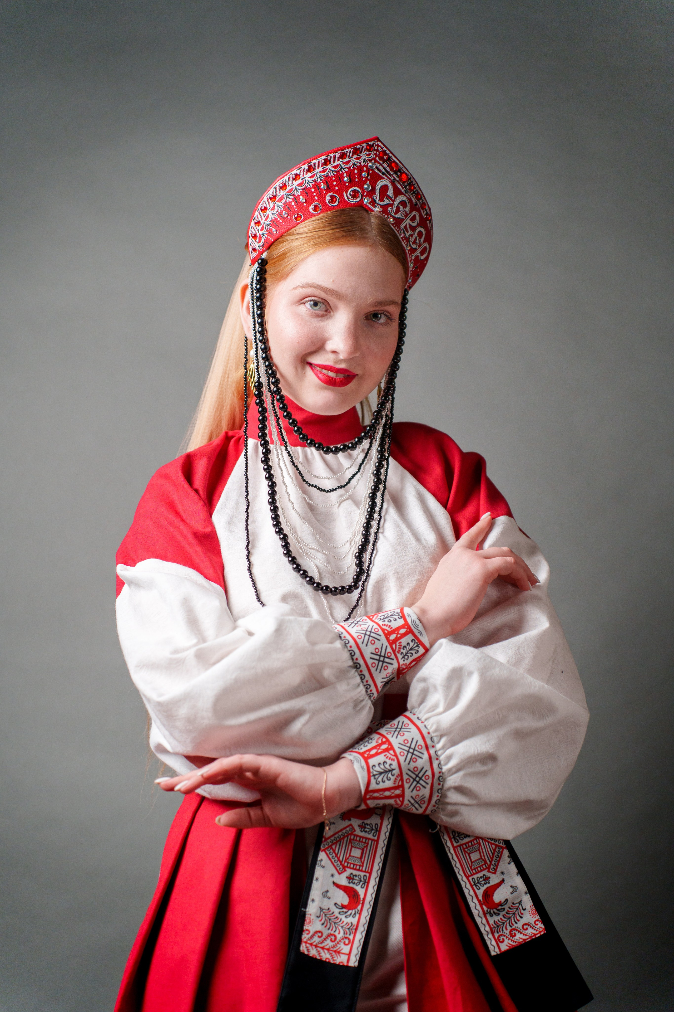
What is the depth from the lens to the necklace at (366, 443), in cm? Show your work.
Edges: (262, 256), (347, 618)
Actual size across the view ≈ 37.1 cm
Size in the image = √((347 − 262)² + (618 − 256)²) = 372 px
Focal length ≈ 2100 px
Depth = focal length × actual size / size in the image = 2100 × 37.1 / 372 = 209.4 cm
